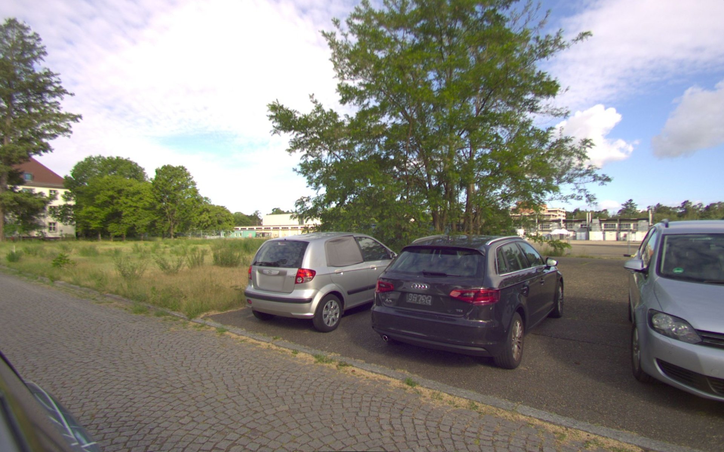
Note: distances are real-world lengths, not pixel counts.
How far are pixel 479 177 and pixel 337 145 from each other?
12.9ft

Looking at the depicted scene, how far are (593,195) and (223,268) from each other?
1481cm

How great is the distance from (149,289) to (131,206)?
6001 centimetres

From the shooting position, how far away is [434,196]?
10.6 meters

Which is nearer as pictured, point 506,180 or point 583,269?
point 506,180

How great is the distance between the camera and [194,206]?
187ft

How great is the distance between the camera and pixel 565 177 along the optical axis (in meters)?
14.8

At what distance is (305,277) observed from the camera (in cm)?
561

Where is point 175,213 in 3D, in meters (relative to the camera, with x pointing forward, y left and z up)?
(56.27, 27.02, 1.57)

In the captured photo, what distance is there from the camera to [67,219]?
74457 mm

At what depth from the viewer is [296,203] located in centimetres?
1099

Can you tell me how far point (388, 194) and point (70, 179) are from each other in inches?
3581

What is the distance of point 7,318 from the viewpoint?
6.82 m

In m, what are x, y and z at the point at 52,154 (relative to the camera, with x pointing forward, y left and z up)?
(51.48, 41.54, 9.35)

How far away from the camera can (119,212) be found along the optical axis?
60890 millimetres

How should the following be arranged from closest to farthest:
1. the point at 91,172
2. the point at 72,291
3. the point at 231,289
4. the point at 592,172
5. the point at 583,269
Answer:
the point at 231,289, the point at 72,291, the point at 583,269, the point at 592,172, the point at 91,172

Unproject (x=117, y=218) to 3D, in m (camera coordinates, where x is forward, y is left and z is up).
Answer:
(68.64, 43.60, 1.12)

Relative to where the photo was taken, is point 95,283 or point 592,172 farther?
point 592,172

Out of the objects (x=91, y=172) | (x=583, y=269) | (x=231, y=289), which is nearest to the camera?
(x=231, y=289)

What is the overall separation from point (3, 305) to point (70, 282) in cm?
391

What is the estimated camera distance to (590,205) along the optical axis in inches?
568

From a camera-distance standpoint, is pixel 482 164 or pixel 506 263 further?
pixel 482 164

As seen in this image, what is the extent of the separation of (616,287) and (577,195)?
5.11 meters
